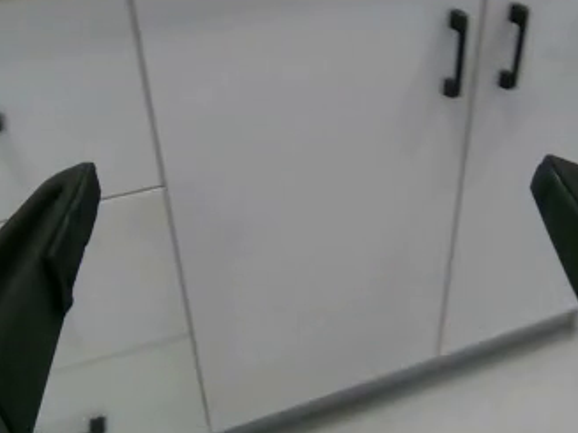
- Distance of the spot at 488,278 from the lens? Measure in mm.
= 923
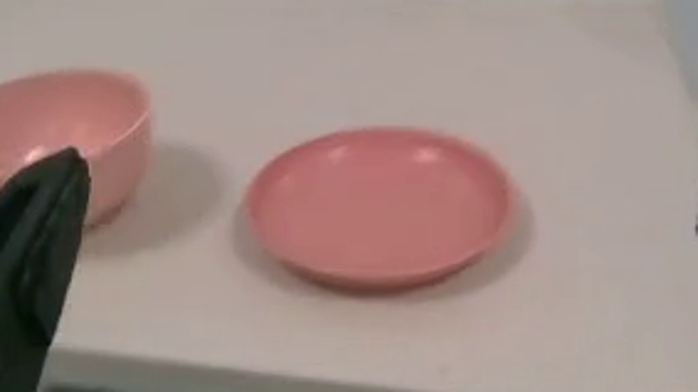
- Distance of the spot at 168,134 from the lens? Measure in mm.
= 634
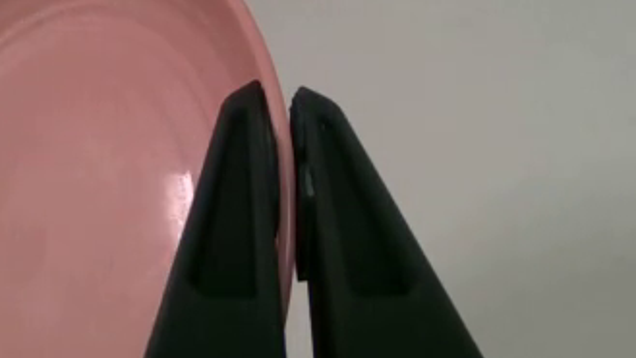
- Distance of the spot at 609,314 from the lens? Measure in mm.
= 278
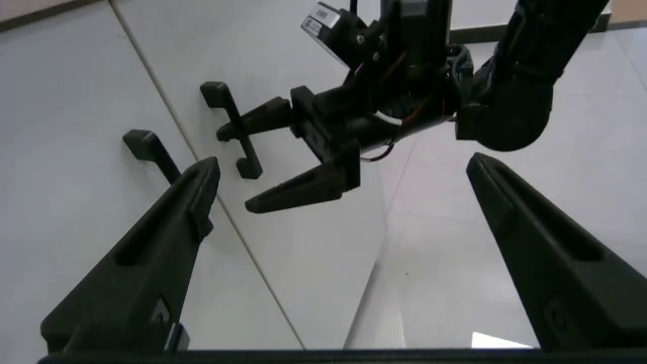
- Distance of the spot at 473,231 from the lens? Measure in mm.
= 917
